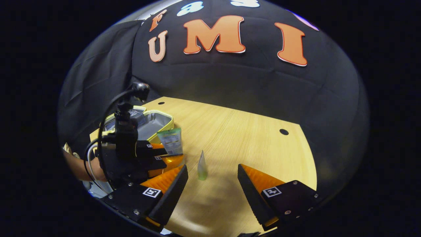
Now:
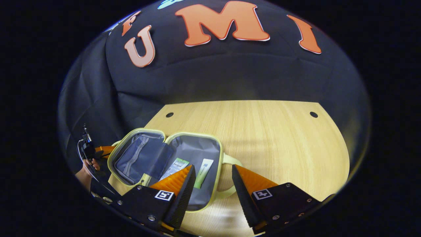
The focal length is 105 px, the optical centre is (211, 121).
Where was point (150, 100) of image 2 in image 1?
[152, 89]
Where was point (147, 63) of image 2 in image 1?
[158, 60]
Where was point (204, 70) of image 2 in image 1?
[193, 74]
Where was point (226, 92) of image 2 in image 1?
[206, 95]
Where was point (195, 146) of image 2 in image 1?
[161, 122]
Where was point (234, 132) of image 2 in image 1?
[193, 123]
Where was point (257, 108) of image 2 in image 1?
[227, 112]
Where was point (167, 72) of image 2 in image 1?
[169, 70]
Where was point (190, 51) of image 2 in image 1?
[186, 57]
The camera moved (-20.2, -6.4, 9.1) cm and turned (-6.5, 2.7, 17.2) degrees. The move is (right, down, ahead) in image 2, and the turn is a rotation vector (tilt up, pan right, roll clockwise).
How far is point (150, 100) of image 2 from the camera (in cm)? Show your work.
In image 1: (152, 89)
Lens distortion: too large to triangulate
Depth by eye ≈ 63.8 cm
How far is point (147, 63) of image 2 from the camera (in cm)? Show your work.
In image 1: (158, 60)
Lens distortion: too large to triangulate
Depth by eye ≈ 41.3 cm
